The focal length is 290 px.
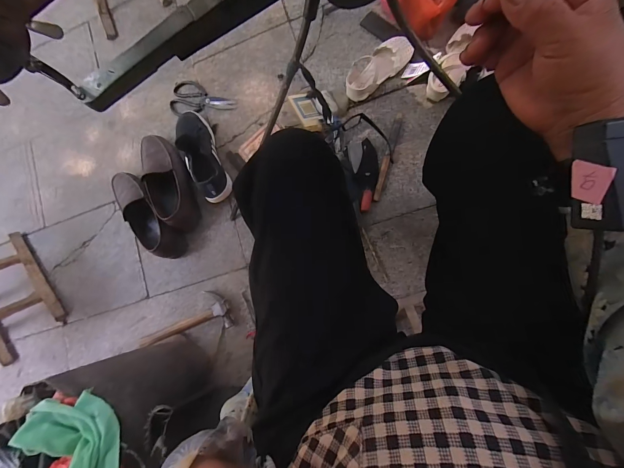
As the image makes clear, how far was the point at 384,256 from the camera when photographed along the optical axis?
26.98 inches

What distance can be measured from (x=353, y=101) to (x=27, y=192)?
101.1 centimetres

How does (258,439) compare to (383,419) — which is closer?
(383,419)

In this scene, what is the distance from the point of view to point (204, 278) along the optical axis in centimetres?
77.4

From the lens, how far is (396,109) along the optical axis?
0.70 metres

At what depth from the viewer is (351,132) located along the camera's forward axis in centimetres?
71.6

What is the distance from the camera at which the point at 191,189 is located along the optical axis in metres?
0.75

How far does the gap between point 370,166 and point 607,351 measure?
1.773 ft

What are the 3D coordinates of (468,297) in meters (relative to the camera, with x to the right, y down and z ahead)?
(0.164, 0.067, 0.307)

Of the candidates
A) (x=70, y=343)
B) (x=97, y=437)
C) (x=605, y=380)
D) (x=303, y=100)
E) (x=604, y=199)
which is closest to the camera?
(x=604, y=199)

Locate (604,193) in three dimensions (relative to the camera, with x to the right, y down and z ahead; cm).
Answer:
(18.4, -2.5, 18.5)

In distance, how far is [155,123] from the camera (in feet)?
2.73

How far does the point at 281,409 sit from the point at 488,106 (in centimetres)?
35.0

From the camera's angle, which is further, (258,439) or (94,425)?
(94,425)

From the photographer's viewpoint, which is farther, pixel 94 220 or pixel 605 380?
pixel 94 220

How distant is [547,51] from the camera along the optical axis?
19.9cm

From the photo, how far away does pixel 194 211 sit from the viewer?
0.76 meters

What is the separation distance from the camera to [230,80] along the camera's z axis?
796mm

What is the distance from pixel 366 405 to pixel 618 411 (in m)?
0.17

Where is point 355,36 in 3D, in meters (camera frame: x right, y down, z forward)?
(0.107, -0.491, 0.729)

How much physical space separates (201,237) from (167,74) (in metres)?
0.48

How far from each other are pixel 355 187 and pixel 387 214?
0.10m

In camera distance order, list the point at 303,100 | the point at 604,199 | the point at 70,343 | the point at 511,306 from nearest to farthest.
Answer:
the point at 604,199 → the point at 511,306 → the point at 303,100 → the point at 70,343
